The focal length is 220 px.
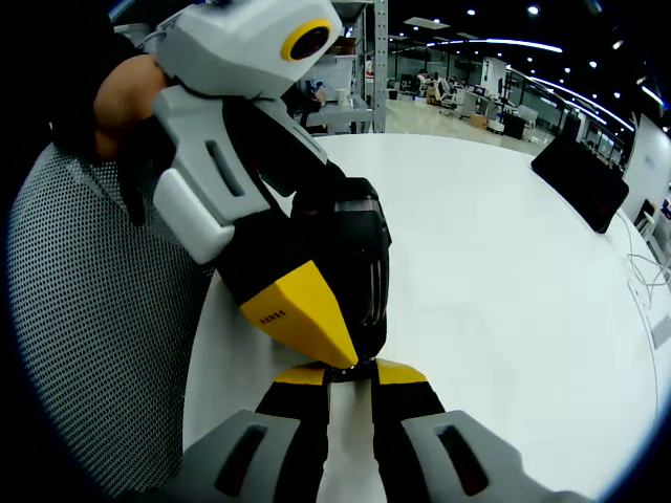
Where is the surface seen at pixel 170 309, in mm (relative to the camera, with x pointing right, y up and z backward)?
(-147, -44, -142)

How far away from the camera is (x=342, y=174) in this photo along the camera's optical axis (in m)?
0.160

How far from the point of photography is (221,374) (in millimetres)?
118

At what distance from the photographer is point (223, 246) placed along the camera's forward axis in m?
0.064

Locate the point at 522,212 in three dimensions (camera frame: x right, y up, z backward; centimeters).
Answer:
(24.1, 6.2, -22.6)

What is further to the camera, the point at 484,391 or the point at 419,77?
the point at 419,77

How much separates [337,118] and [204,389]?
3.113 ft

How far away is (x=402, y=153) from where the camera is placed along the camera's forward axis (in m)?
0.332

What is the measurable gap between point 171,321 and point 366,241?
17.3 cm

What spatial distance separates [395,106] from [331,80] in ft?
12.681

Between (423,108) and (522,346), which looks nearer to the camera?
(522,346)

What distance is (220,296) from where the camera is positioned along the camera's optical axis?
0.161m

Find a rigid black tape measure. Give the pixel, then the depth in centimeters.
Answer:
(341, 263), 9.0 centimeters

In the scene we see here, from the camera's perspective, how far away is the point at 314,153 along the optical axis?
0.438 ft

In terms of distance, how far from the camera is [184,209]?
0.053m

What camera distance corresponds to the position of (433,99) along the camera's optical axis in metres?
3.920

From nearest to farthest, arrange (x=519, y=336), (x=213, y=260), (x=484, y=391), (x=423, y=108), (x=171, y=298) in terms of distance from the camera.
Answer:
1. (x=213, y=260)
2. (x=484, y=391)
3. (x=519, y=336)
4. (x=171, y=298)
5. (x=423, y=108)

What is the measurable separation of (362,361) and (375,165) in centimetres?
26.9
